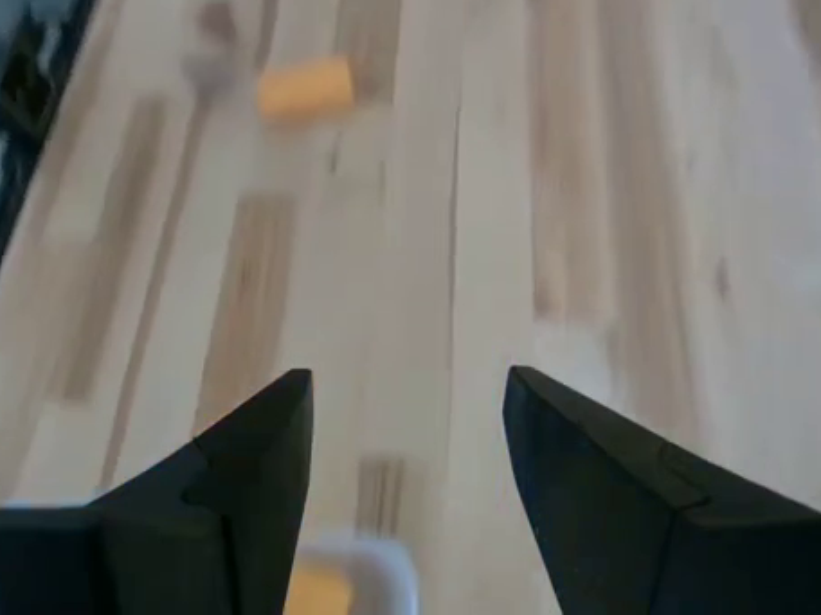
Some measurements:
Give the vertical distance between the gripper's pointing direction and the orange block at <305, 92> in the hand-mounted camera view. Measure in centimetres. Reply in plain English.
=> Looks like 4.7 centimetres up.
Work out how far left or right the orange block at <305, 92> is from the claw. Measure in centimetres. Reply in plain English.
=> 4.3 centimetres to the left, more or less.
Camera-to-orange block at <305, 92> range (centimetres)? Reply in plain English.
=> Roughly 37.3 centimetres from the viewpoint.
